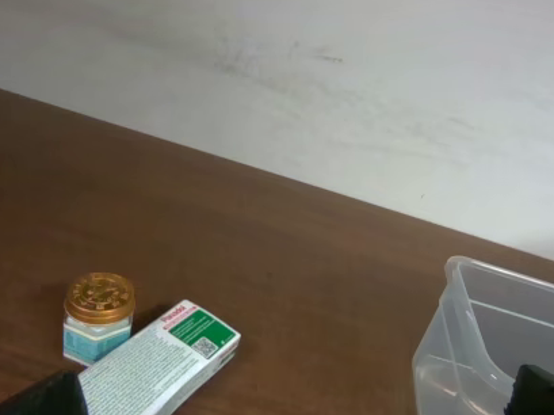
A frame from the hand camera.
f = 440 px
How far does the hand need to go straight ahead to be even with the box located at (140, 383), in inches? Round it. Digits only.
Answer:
5
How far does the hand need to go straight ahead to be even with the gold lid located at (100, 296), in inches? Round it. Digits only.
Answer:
6
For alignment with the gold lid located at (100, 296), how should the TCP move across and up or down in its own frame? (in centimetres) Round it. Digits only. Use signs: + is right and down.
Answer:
-12, 8
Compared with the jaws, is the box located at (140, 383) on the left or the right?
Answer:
left
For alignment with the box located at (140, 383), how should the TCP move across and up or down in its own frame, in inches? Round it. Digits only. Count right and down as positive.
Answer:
-4, 4
